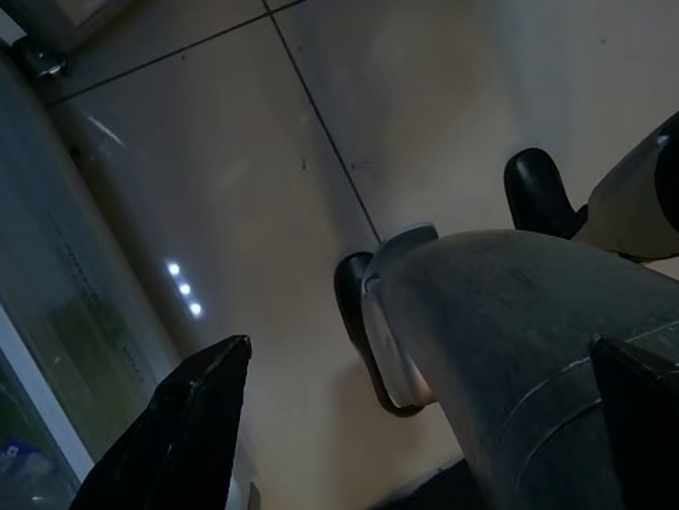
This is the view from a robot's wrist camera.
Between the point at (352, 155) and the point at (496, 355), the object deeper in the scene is the point at (352, 155).
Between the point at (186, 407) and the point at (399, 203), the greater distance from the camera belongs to the point at (399, 203).
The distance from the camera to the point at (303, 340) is 25.0 in.
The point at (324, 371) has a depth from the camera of 25.1 in.
